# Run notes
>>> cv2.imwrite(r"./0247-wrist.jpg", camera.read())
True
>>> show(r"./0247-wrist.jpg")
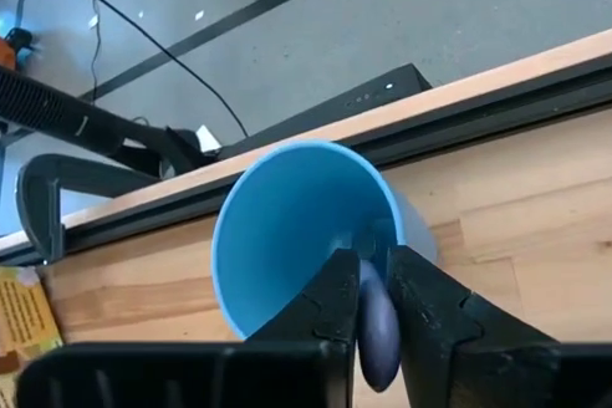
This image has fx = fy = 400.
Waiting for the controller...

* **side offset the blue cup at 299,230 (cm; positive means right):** -2.9
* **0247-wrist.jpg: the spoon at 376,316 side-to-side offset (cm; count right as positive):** -0.3
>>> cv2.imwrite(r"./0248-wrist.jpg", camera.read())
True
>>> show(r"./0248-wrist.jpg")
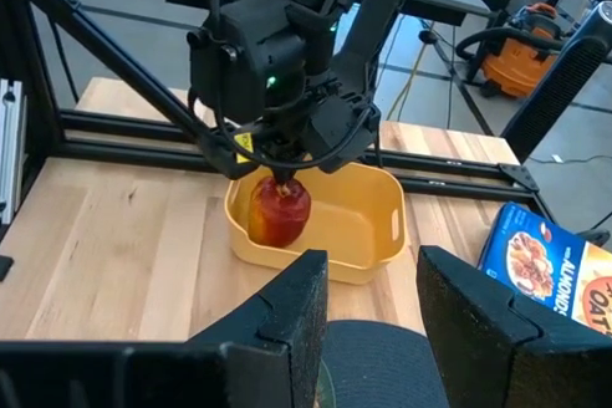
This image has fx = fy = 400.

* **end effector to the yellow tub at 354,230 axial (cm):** 39.3
